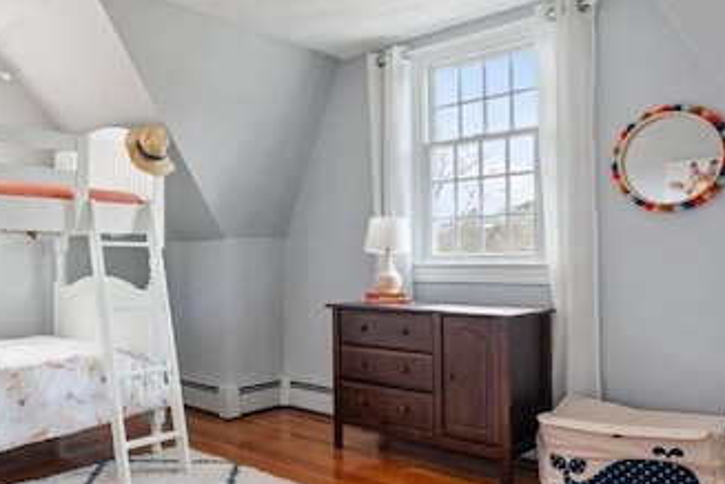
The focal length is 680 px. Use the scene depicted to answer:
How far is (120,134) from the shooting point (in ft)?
13.3

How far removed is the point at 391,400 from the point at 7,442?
186 cm

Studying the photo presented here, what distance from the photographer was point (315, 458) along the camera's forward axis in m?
3.55

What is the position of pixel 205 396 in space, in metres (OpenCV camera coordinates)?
(-1.10, 1.07, 4.57)

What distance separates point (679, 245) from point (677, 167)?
0.34 m

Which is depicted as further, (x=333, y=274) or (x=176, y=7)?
(x=333, y=274)

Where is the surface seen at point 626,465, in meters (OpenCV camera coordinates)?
(1.04, 0.90, 2.90)

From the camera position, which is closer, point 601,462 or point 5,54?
point 601,462

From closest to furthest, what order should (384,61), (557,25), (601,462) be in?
(601,462)
(557,25)
(384,61)

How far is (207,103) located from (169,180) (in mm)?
628

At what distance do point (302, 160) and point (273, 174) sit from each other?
25cm

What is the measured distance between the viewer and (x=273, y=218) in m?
4.69

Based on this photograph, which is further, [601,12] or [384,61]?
[384,61]

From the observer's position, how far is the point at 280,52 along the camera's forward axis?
13.5 ft

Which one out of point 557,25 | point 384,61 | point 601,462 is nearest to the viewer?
point 601,462

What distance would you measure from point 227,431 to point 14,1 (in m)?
2.72

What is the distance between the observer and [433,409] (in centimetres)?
339

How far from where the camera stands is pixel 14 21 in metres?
3.74

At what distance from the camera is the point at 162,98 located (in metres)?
3.71

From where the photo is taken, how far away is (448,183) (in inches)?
161

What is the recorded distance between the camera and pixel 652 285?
332 centimetres

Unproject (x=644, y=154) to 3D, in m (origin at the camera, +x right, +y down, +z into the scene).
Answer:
(1.26, -0.39, 3.32)

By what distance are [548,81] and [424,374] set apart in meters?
1.57
